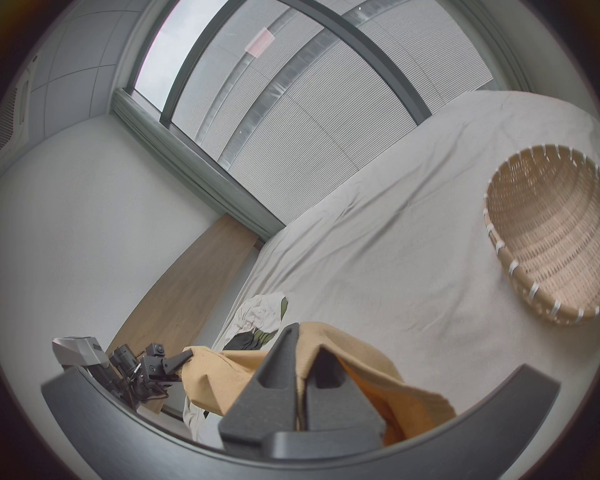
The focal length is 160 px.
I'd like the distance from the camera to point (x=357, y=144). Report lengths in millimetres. 985 millimetres
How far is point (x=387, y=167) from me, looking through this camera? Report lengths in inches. 26.1 inches
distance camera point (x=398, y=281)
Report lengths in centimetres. 28.5 centimetres
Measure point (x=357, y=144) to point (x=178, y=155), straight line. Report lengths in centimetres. 143.0 centimetres
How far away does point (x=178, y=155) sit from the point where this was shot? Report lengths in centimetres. 107.6 centimetres
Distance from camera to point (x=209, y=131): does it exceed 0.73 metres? Yep
